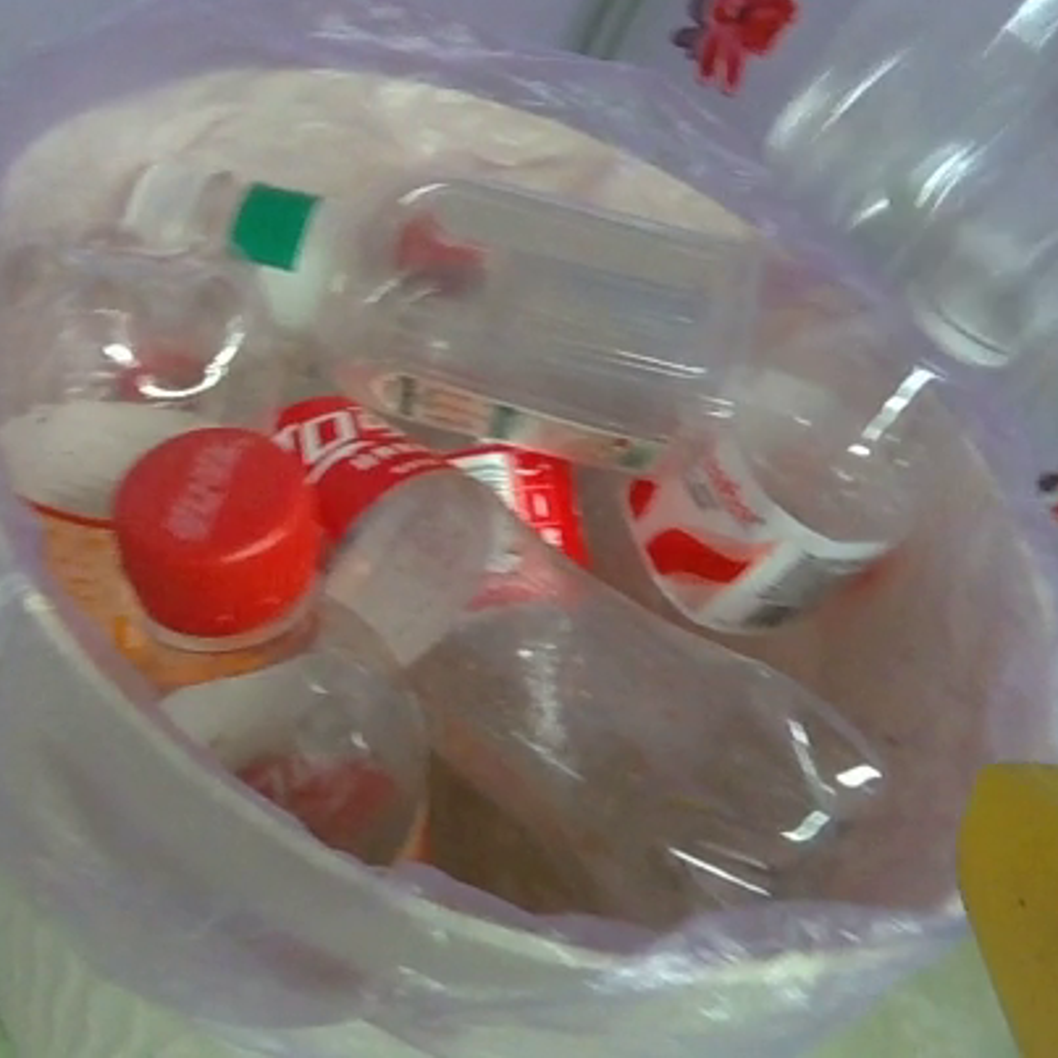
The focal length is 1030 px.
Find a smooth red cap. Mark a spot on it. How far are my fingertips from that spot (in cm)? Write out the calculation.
Where the fingertips would meet: at (442, 749), depth ≈ 9.5 cm
Smooth red cap: at (216, 518), depth ≈ 14.7 cm
Forward = object depth - fingertip depth = 14.7 - 9.5 = 5.2 cm
Right of the fingertips ≈ -3.2 cm
Down from the fingertips ≈ -1.7 cm
Total distance = √(forward² + right² + down²) = √(5.2² + (-3.2)² + (-1.7)²) = 6.3 cm
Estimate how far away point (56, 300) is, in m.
0.23
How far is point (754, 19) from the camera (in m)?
0.76
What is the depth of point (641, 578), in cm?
29.8
